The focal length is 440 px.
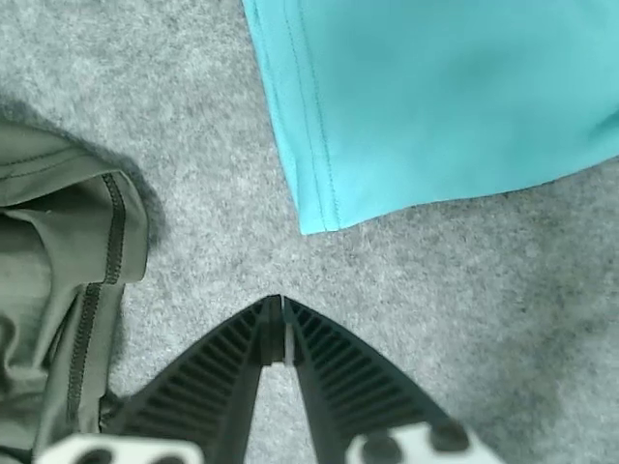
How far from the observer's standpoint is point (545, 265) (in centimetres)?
22.2

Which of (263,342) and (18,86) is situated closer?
(263,342)

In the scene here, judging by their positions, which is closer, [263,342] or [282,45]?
[263,342]

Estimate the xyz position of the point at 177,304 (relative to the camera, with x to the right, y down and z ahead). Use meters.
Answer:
(-0.070, 0.039, 0.236)

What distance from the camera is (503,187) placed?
0.694ft

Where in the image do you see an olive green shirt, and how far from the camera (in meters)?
(57,280), 0.192 meters

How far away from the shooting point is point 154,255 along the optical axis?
0.23 metres

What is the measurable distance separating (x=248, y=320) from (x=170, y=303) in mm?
129

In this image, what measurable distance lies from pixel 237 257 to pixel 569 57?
18.0 centimetres

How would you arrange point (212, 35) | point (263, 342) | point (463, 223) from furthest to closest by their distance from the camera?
point (463, 223), point (212, 35), point (263, 342)

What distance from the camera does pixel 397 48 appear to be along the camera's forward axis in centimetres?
19.5

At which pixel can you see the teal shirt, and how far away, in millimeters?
(435, 106), 201 millimeters

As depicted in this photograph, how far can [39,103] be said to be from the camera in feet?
0.68

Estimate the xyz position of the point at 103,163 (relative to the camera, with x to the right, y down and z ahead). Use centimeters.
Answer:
(-9.4, -3.2, 20.3)

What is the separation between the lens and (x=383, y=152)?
0.679 ft

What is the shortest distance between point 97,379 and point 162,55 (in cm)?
16.3

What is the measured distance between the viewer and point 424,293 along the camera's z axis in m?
0.23

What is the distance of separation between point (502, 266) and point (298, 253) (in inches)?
4.10

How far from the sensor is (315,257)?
0.738ft
